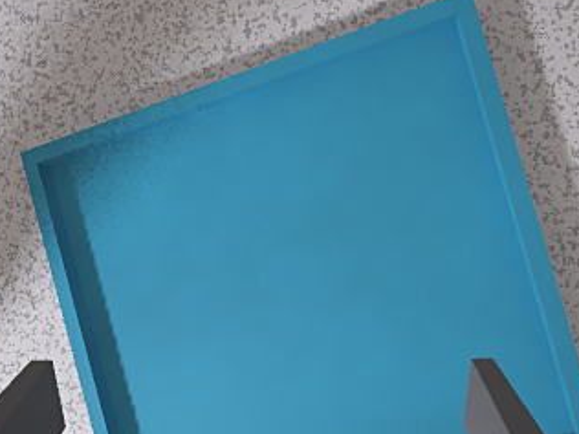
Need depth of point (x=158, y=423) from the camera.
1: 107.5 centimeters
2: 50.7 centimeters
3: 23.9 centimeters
3
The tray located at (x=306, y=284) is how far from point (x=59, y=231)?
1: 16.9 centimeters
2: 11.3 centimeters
2
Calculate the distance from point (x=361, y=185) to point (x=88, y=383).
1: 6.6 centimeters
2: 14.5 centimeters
2
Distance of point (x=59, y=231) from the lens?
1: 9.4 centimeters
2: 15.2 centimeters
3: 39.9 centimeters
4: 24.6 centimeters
4
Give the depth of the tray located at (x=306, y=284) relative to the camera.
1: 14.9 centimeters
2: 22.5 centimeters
2
